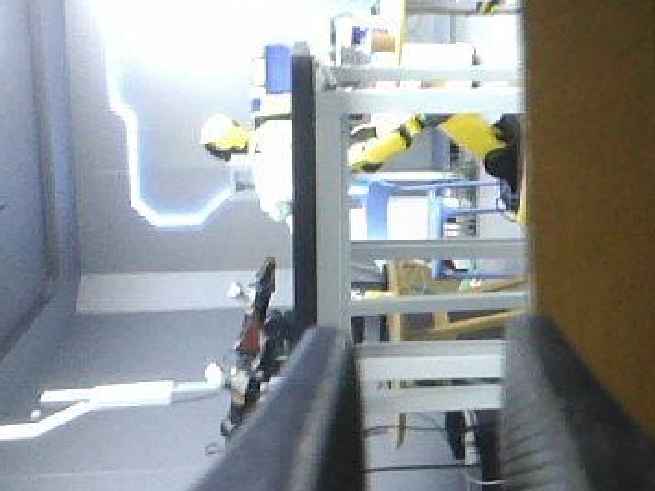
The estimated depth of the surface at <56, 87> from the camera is 578.4 centimetres.
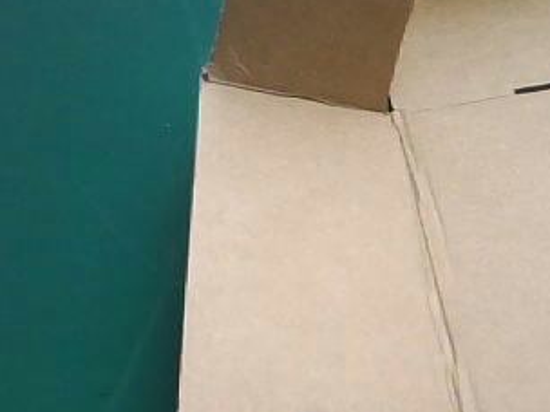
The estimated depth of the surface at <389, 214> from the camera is 31.0 centimetres.
